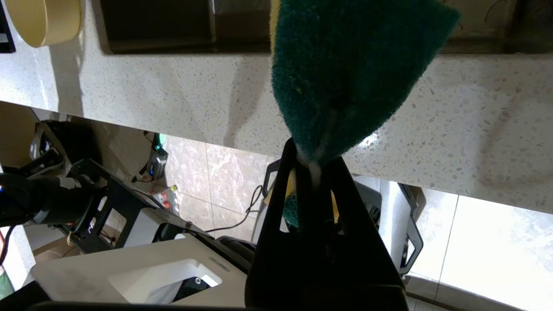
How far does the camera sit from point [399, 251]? 93.9 cm.
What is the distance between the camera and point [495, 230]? 98.1 cm.
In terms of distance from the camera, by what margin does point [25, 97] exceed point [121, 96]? 17.9 cm.
